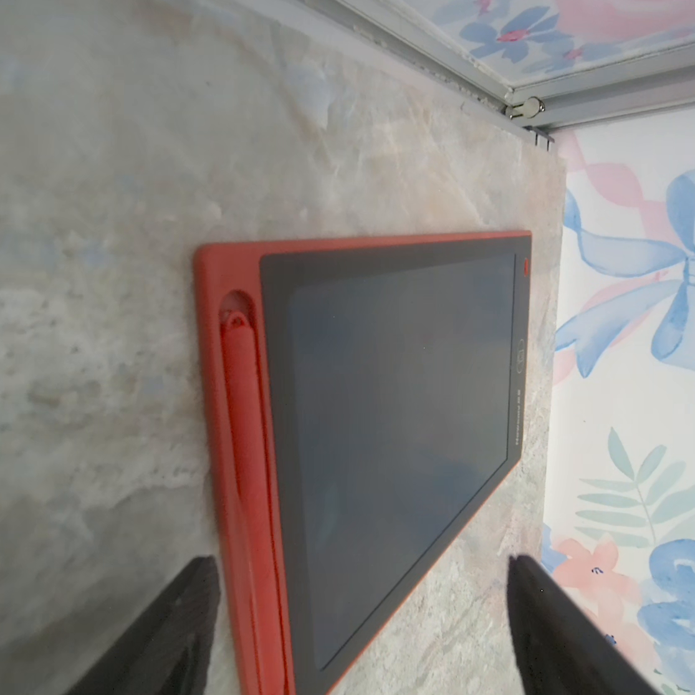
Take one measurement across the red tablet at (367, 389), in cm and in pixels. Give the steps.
True span ≈ 14.3 cm
Edge pixels: (362, 238), (377, 630)
Span in the image = sqrt((377 - 362)^2 + (630 - 238)^2) = 392 px
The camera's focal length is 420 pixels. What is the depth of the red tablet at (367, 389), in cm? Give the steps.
Distance from the camera = focal length * true span / span in the image = 420 * 14.3 / 392 = 15.3 cm
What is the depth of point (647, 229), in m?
0.326
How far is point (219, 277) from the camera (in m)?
0.098
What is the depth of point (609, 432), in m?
0.366
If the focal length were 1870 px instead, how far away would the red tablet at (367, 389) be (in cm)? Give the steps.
Distance from the camera = focal length * true span / span in the image = 1870 * 14.3 / 392 = 68.2 cm
